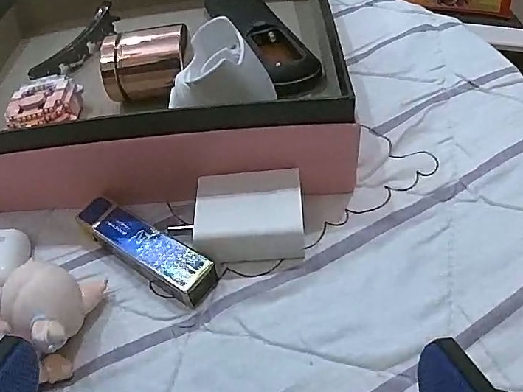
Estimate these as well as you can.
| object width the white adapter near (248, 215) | 4.8 centimetres |
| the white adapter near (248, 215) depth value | 20.2 centimetres |
